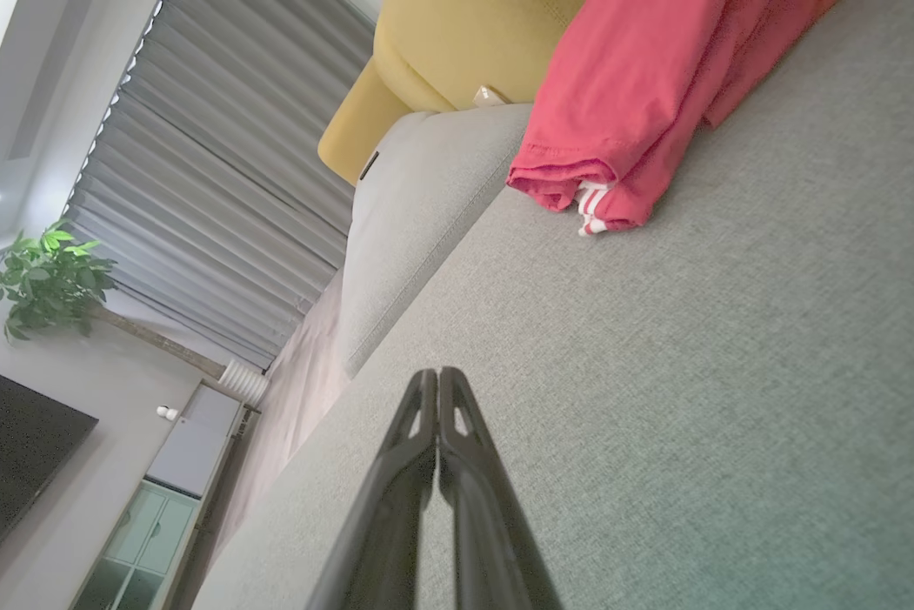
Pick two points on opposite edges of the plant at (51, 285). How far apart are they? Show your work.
Actual size ≈ 79.3 cm
Opposite edges: (17, 339), (80, 241)
Size in the image = √((80 − 17)² + (339 − 241)²) = 117 px
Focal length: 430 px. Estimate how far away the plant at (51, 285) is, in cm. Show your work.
Depth = focal length × actual size ÷ size in the image = 430 × 79.3 ÷ 117 = 291.4 cm
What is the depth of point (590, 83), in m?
0.239
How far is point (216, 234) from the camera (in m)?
3.708
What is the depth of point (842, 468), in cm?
11.4
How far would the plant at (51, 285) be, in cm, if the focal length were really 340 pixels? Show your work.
Depth = focal length × actual size ÷ size in the image = 340 × 79.3 ÷ 117 = 230.4 cm
